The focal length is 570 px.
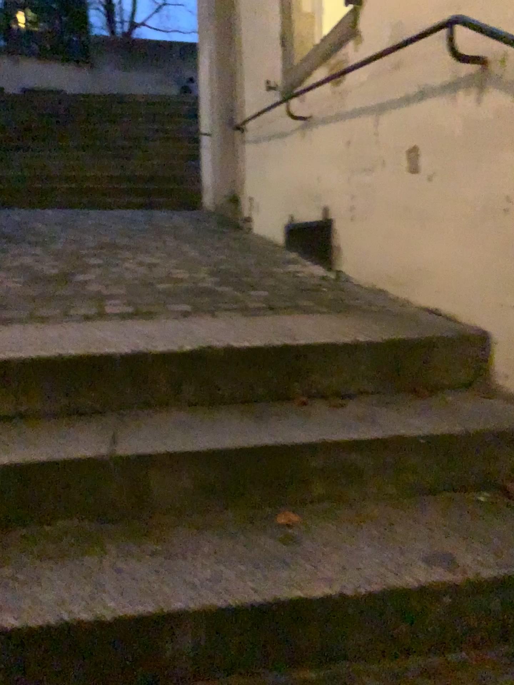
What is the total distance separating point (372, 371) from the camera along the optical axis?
1628 millimetres

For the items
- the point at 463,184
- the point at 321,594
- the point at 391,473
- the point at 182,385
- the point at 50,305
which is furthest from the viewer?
the point at 50,305

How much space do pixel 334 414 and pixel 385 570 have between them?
44 cm

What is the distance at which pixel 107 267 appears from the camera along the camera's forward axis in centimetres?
268

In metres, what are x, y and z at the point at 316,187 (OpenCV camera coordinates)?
(0.30, -0.74, 2.88)

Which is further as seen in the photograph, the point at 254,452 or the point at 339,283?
the point at 339,283

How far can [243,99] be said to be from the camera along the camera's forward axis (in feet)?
14.1

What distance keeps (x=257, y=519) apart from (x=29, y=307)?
1.15m

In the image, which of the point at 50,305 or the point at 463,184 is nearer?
the point at 463,184

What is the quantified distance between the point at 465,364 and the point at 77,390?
108 centimetres

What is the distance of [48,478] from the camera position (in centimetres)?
123

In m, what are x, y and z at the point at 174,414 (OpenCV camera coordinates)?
(-0.20, 0.20, 1.43)

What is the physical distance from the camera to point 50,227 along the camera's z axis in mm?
4152

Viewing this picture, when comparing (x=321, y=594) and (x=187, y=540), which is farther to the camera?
(x=187, y=540)

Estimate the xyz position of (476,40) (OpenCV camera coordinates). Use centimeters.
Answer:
(60, -80, 155)

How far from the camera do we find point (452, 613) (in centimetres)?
106

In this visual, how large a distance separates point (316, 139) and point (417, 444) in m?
1.94

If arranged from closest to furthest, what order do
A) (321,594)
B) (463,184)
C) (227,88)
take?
1. (321,594)
2. (463,184)
3. (227,88)

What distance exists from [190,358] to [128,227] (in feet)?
9.51

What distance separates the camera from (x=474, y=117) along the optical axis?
1.60m

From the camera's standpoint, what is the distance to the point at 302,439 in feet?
4.31

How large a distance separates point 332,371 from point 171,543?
2.20 ft

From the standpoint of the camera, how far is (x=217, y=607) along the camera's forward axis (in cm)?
102
